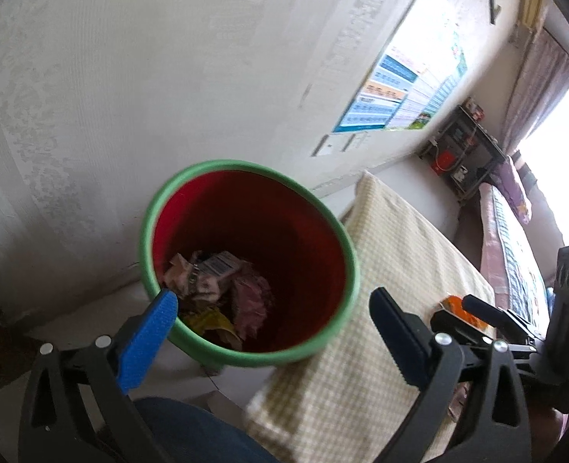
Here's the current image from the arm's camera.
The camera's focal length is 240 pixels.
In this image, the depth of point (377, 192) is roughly 44.7 cm.
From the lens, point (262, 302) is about 37.9 cm away.
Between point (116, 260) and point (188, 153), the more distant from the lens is point (116, 260).
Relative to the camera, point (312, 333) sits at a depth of 22.8 cm.
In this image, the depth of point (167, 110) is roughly 26.9 cm.
